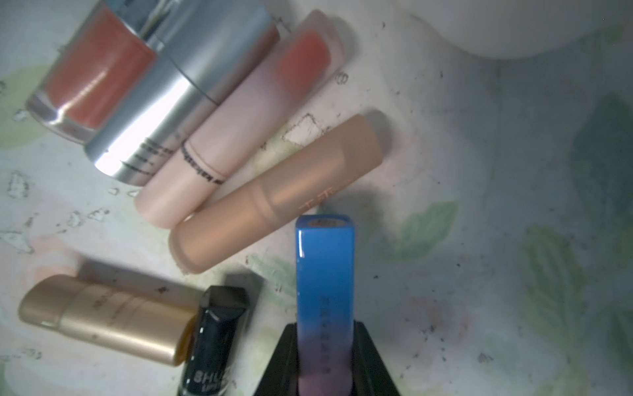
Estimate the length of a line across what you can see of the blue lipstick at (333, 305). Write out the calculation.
Physical size ≈ 1.8 cm
Edge pixels: (296, 305), (353, 305)
Size in the image = 353 - 296 = 57 px
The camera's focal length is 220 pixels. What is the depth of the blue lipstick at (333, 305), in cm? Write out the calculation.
Distance from the camera = focal length × physical size / size in the image = 220 × 1.8 / 57 = 6.9 cm
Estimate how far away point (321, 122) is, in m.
0.093
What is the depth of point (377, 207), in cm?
9.8
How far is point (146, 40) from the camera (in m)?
0.072
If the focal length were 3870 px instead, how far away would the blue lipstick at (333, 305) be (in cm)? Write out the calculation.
Distance from the camera = focal length × physical size / size in the image = 3870 × 1.8 / 57 = 122.2 cm
